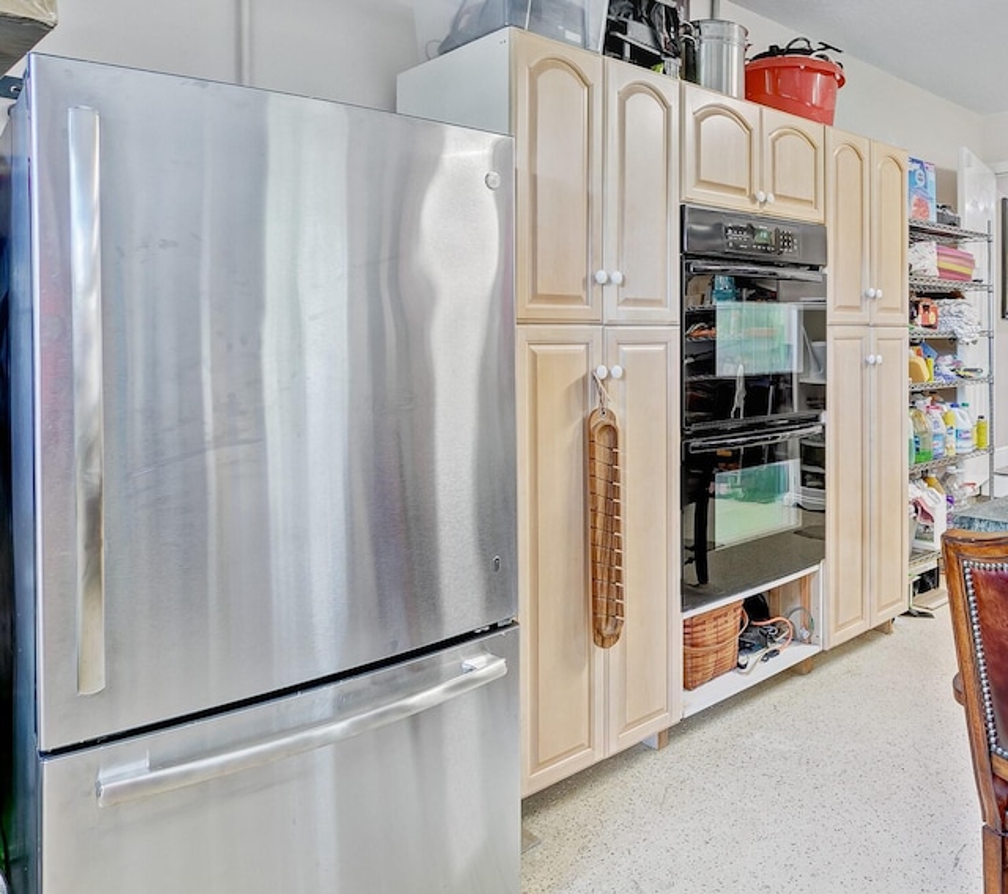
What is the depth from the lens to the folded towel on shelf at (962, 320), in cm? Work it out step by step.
Edge pixels: (961, 298), (961, 341)
Actual size across the view ~ 21.4 cm
Size in the image = 341 - 298 = 43 px
Focal length ~ 830 px
Distance = focal length * actual size / size in the image = 830 * 21.4 / 43 = 413.1 cm
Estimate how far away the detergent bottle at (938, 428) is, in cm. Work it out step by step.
Edge pixels: (935, 404), (942, 458)
Actual size across the view ~ 25.3 cm
Size in the image = sqrt((942 - 935)**2 + (458 - 404)**2) = 54 px
Distance = focal length * actual size / size in the image = 830 * 25.3 / 54 = 388.9 cm
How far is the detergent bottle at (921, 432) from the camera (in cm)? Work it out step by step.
Edge pixels: (919, 401), (920, 463)
Actual size across the view ~ 27.8 cm
Size in the image = sqrt((920 - 919)**2 + (463 - 401)**2) = 62 px
Distance = focal length * actual size / size in the image = 830 * 27.8 / 62 = 372.2 cm
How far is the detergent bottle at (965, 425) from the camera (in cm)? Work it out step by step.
Edge pixels: (964, 403), (965, 453)
Actual size across the view ~ 24.8 cm
Size in the image = sqrt((965 - 964)**2 + (453 - 403)**2) = 50 px
Distance = focal length * actual size / size in the image = 830 * 24.8 / 50 = 411.7 cm
